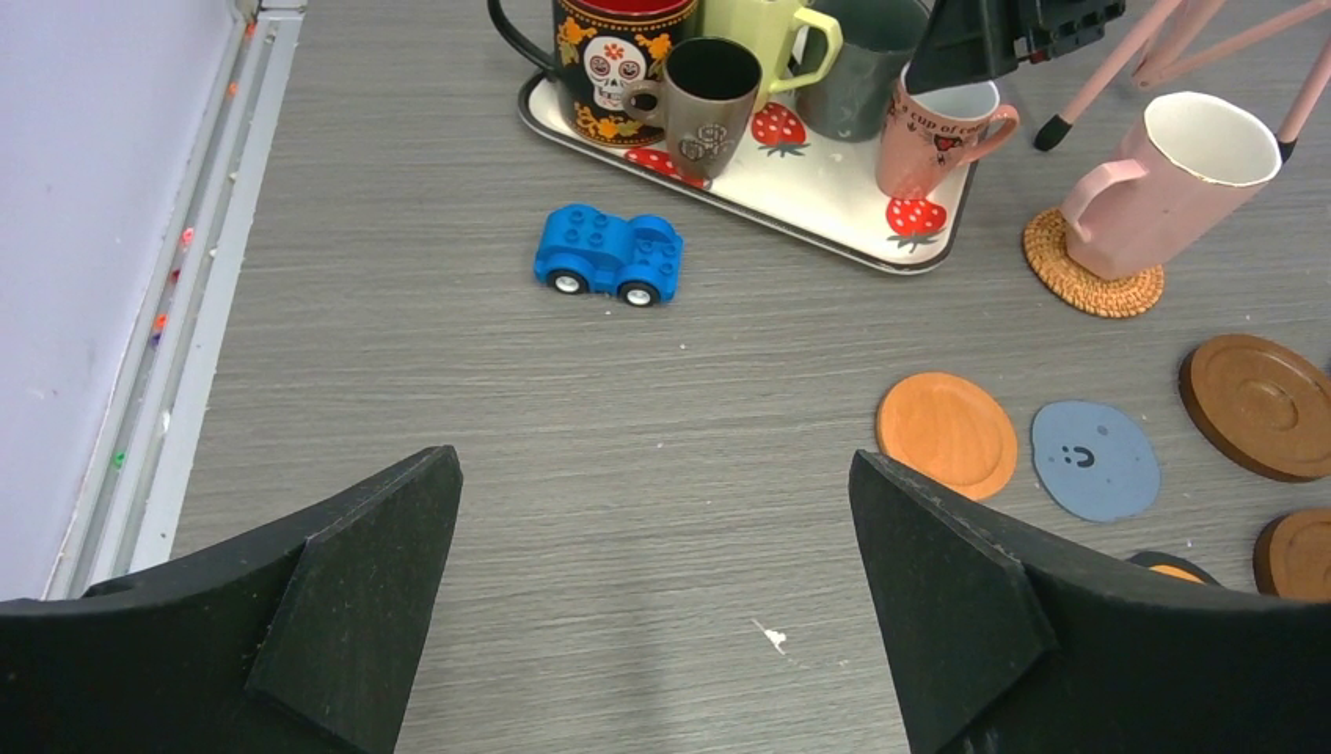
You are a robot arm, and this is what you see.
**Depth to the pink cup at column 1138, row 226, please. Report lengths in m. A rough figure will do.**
Roughly 0.44 metres.

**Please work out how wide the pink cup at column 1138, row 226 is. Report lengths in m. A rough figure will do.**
Roughly 0.08 metres.

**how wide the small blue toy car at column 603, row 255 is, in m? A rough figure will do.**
Roughly 0.05 metres.

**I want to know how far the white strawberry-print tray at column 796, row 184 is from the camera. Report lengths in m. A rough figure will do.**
Roughly 0.53 metres.

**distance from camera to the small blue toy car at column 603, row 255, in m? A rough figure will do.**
Roughly 0.44 metres.

